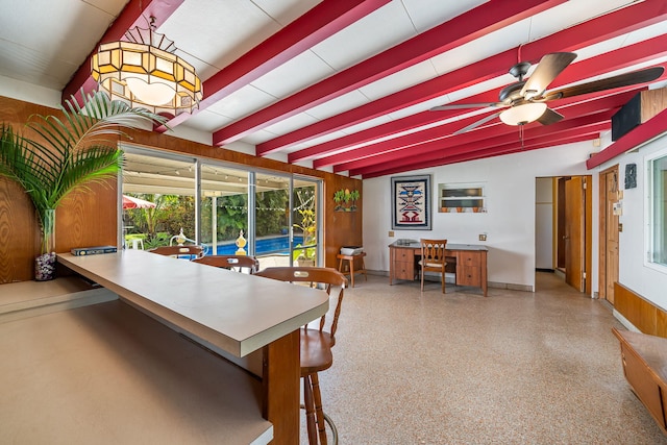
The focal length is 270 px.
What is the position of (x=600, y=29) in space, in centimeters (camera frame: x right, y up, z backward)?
(181, 131, -187)

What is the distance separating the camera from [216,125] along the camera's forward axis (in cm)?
333

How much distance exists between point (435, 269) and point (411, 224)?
4.31ft

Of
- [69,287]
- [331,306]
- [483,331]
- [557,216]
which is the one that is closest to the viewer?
[69,287]

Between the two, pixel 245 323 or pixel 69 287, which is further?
pixel 69 287

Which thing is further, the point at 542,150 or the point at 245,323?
the point at 542,150

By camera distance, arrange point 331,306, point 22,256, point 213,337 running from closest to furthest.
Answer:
point 213,337 → point 22,256 → point 331,306

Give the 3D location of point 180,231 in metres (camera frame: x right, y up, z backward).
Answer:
(-1.89, -0.12, -3.40)

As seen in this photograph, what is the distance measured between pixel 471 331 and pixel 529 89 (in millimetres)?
2583

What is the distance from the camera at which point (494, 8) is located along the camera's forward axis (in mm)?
1684

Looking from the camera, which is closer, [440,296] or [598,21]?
[598,21]

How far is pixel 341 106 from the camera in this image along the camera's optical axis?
304 cm

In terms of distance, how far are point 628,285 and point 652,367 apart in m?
2.38

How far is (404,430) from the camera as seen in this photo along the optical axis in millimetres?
1758

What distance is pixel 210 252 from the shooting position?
374cm

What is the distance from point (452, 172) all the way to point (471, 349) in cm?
388

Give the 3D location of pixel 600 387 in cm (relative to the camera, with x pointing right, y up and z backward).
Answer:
(212, -131, -218)

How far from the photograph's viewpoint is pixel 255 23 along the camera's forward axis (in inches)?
68.3

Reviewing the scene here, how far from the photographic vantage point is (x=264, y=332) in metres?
0.69

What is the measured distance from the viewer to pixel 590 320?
11.8 feet

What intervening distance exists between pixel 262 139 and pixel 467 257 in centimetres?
398

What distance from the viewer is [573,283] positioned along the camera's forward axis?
5285 mm

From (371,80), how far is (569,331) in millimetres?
3607
